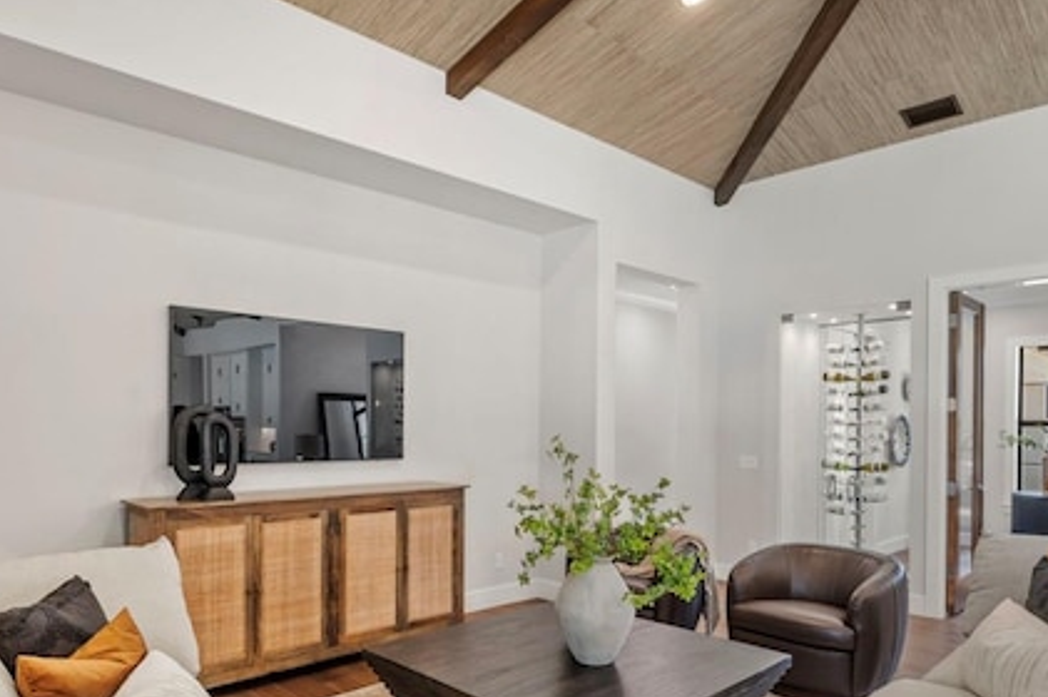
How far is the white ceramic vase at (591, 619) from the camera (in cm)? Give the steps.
Edge pixels: (597, 561), (597, 667)
Actual span ≈ 37.2 cm
Apparent span = 667 - 561 = 106 px
Focal length ≈ 730 px
Depth = focal length * actual span / apparent span = 730 * 37.2 / 106 = 256.2 cm
